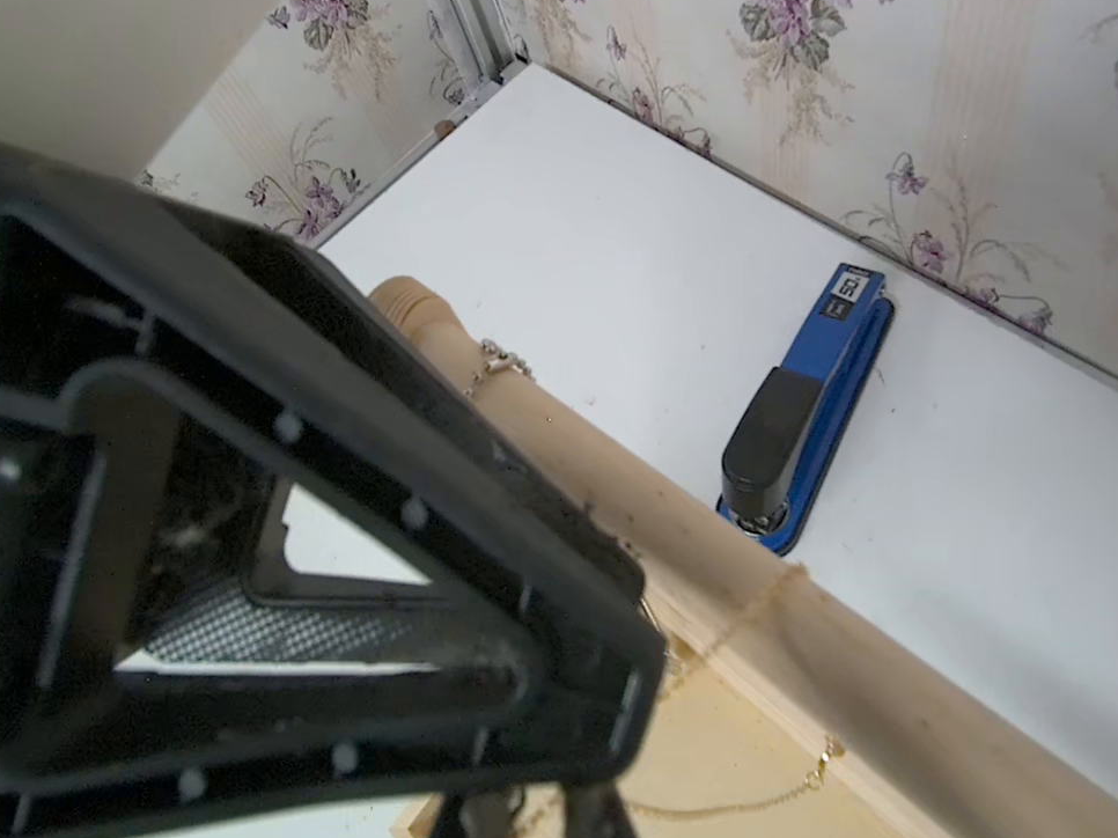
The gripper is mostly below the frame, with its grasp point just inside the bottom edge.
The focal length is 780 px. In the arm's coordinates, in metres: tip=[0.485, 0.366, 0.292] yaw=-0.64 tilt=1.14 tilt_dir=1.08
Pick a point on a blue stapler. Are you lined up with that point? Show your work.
Blue stapler: at (786, 436)
Going straight down, the gripper lands at: (517, 792)
Error right in the picture ≈ 0.053 m
Error up in the picture ≈ 0.168 m
Picture right, in the arm's axes = (cos(yaw), sin(yaw)) = (cos(-0.64), sin(-0.64)) = (0.802, -0.597)
Picture up, in the arm's axes = (-sin(yaw), cos(yaw)) = (0.597, 0.802)
Move = error right · picture right + error up · picture up = 0.053 · (0.802, -0.597) + 0.168 · (0.597, 0.802) = (0.143, 0.103) m
Target = tip + move = (0.485, 0.366) + (0.143, 0.103) = (0.628, 0.469) m
Distance to move = √(0.143² + 0.103²) = 0.176 m
Lined up (within 0.02 m)? 0.176 ≥ 0.02, so no
